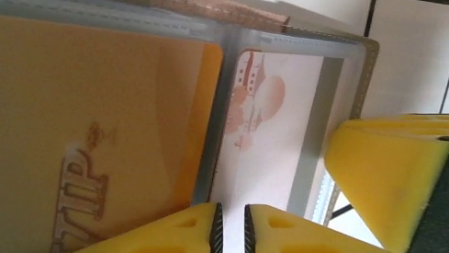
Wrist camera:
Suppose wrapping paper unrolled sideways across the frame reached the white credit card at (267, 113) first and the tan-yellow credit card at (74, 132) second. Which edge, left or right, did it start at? right
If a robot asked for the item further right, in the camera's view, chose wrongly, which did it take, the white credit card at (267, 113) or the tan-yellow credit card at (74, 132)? the tan-yellow credit card
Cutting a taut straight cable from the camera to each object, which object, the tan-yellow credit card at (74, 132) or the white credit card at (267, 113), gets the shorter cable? the tan-yellow credit card
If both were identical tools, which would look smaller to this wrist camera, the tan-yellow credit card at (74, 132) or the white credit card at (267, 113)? the white credit card
